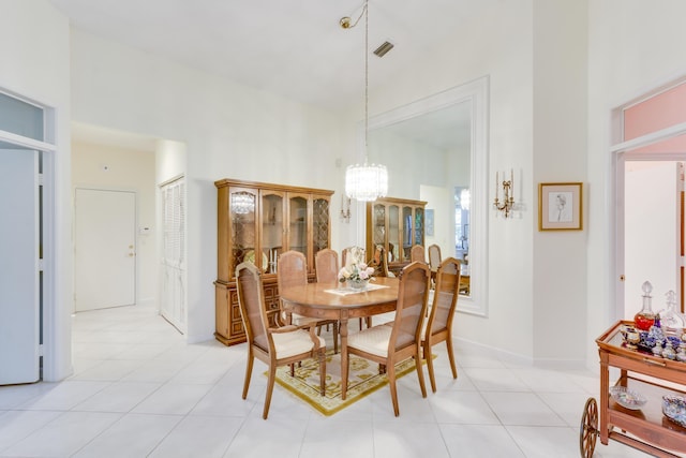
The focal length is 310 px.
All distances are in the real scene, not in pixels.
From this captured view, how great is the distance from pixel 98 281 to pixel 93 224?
0.93 m

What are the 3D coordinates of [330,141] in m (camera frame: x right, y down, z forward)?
(-0.19, -1.37, 4.89)

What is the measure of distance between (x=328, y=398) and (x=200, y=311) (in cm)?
204

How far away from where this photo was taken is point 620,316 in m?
2.69

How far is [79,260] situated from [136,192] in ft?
4.51

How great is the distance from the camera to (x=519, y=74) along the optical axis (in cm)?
304

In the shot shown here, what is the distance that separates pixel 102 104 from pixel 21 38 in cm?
72

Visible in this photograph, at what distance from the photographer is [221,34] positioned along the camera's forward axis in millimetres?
3189

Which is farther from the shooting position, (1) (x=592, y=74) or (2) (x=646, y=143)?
(1) (x=592, y=74)

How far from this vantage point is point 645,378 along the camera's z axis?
109 inches

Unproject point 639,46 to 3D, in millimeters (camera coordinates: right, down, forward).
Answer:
(2286, -1405, 2412)

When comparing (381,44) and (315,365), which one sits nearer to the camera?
(315,365)

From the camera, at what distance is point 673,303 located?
1657mm

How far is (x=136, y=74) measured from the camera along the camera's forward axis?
10.6 ft

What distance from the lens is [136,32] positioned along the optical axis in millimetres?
3027

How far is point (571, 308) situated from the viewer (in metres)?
2.94

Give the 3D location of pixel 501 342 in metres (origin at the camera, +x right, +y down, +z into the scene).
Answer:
(1.61, 1.16, 3.19)

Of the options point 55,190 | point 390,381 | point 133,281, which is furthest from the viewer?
point 133,281

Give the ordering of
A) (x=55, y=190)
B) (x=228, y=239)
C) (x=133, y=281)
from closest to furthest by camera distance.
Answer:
1. (x=55, y=190)
2. (x=228, y=239)
3. (x=133, y=281)

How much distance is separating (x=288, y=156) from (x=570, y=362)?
3.96m

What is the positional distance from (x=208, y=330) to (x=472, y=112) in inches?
154

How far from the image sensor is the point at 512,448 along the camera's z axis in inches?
72.2

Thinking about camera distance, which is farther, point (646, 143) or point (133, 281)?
point (133, 281)
